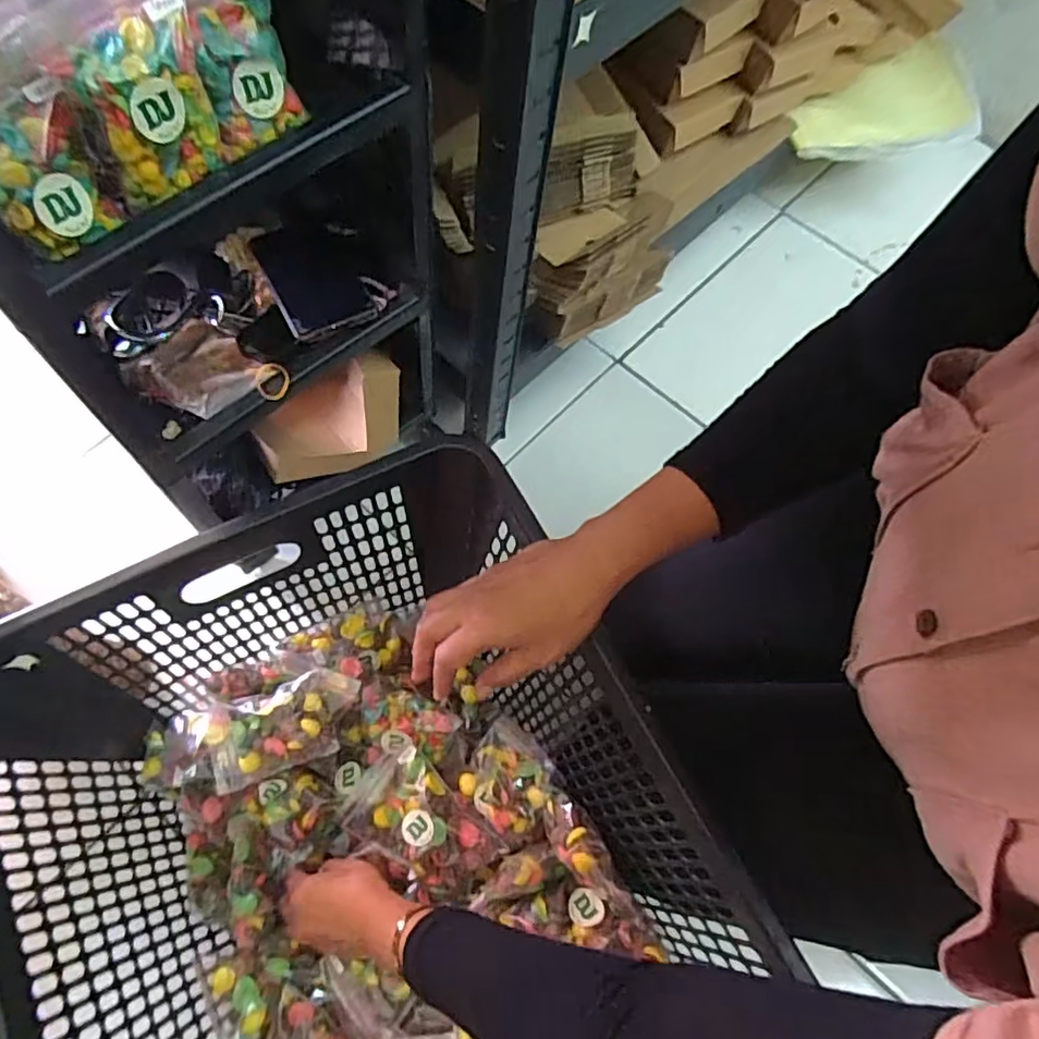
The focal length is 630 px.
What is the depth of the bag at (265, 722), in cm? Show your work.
Edge pixels: (149, 762), (357, 702)
Actual span ≈ 19.8 cm
Span in the image = sqrt((357 - 149)^2 + (762 - 702)^2) = 216 px
Depth = focal length * actual span / span in the image = 630 * 19.8 / 216 = 57.8 cm
